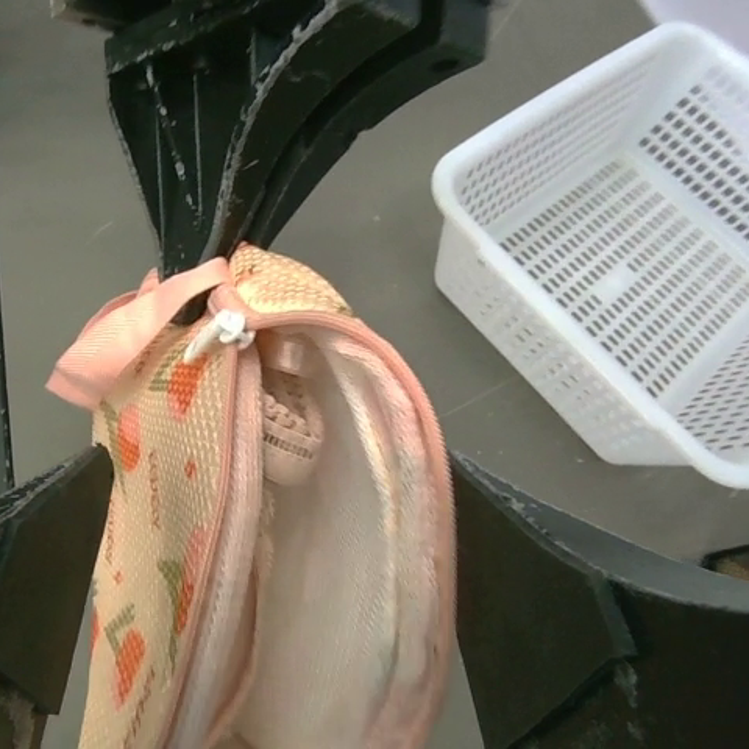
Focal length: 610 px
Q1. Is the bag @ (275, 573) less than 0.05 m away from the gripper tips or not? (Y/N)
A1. Y.

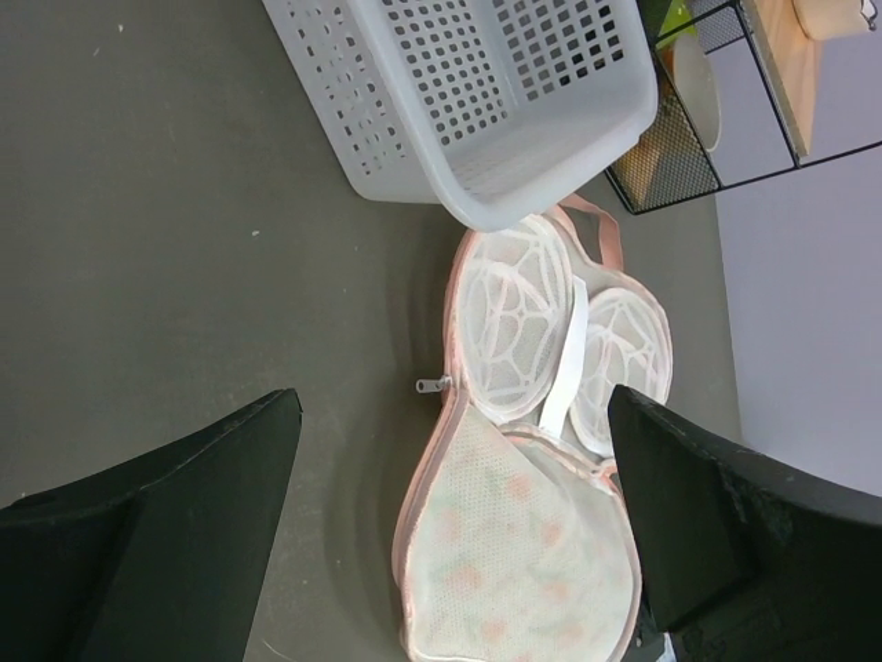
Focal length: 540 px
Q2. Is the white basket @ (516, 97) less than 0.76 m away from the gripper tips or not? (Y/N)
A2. Y.

